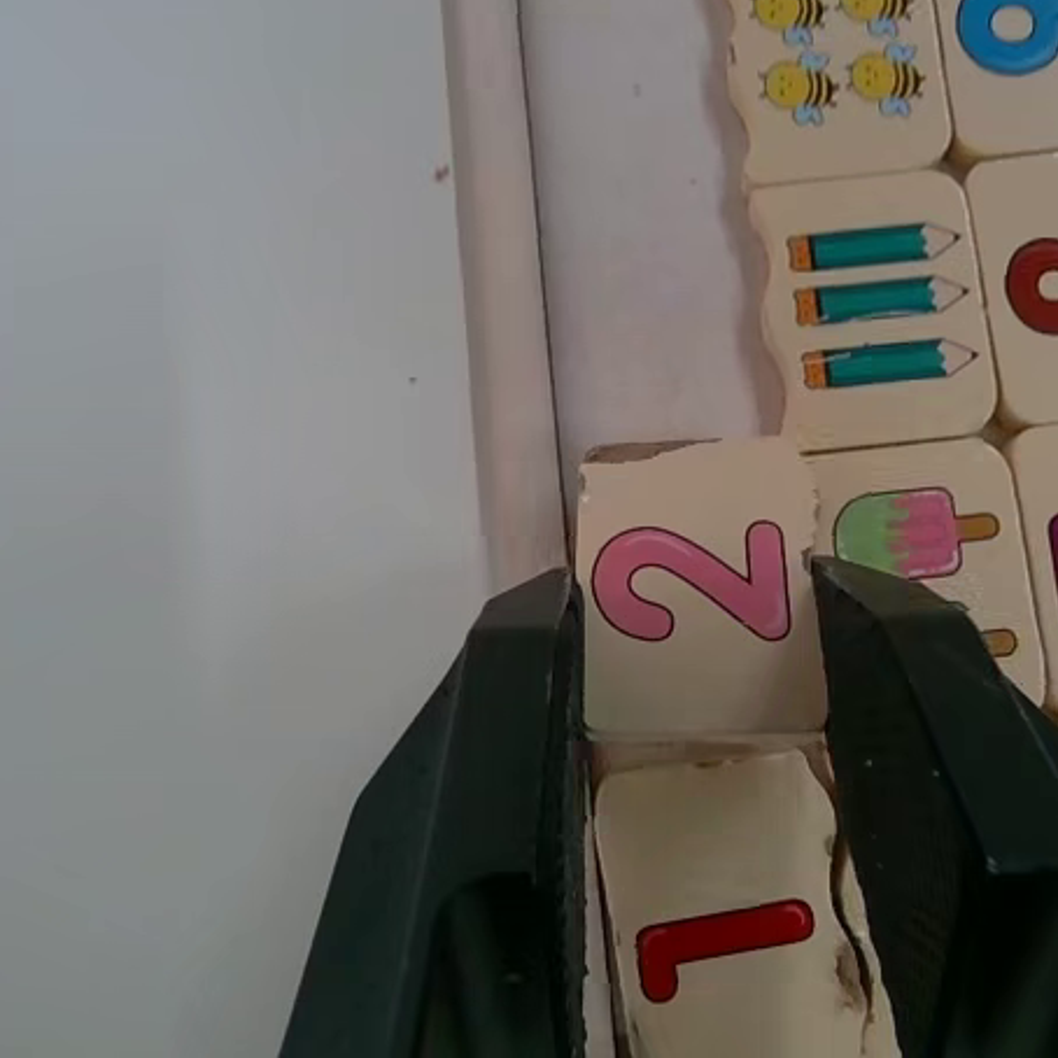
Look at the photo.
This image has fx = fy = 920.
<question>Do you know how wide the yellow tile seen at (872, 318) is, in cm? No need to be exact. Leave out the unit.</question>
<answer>3</answer>
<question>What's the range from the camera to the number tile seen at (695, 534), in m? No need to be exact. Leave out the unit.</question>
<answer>0.10</answer>
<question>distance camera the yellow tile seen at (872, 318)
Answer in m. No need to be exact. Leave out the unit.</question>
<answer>0.12</answer>
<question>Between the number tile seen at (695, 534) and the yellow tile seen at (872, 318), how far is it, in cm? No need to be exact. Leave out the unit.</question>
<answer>4</answer>
